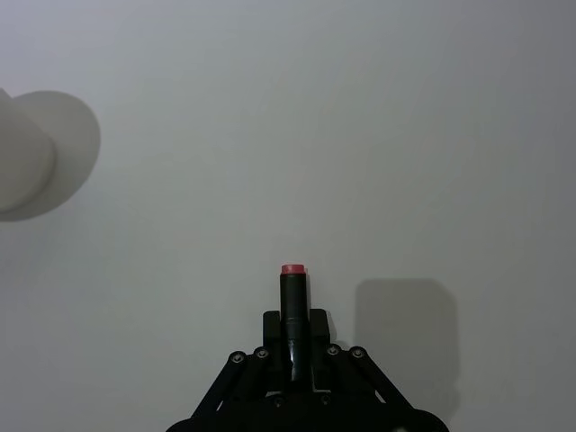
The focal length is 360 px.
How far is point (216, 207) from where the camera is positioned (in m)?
0.226

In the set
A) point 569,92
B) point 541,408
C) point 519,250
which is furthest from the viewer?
point 569,92

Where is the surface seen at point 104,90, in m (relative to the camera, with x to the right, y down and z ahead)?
(-0.132, -0.092, 0.257)

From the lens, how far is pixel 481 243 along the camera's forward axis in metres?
0.217

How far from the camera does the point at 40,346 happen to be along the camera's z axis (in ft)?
0.661

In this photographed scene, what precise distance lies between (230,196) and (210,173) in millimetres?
22

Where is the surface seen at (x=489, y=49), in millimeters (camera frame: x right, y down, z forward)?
(151, -123, 260)

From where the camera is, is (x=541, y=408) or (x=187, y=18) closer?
(x=541, y=408)

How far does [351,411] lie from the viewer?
0.112 metres

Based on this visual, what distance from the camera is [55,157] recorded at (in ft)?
0.760

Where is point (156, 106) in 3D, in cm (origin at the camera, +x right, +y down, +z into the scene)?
(-9.2, -7.8, 25.1)

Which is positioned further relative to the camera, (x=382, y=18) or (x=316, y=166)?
(x=382, y=18)

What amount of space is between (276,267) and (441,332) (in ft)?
0.335

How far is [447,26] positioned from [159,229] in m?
0.258

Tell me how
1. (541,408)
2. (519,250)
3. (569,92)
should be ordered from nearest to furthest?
(541,408) < (519,250) < (569,92)

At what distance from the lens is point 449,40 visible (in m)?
0.264

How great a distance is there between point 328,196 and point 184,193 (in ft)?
0.307

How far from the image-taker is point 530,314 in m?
0.205

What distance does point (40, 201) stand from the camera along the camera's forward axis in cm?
22.8

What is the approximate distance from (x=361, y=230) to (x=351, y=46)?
0.144m

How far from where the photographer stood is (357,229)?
22.1 centimetres

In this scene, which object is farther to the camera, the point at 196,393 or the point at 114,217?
the point at 114,217

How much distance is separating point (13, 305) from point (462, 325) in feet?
0.867
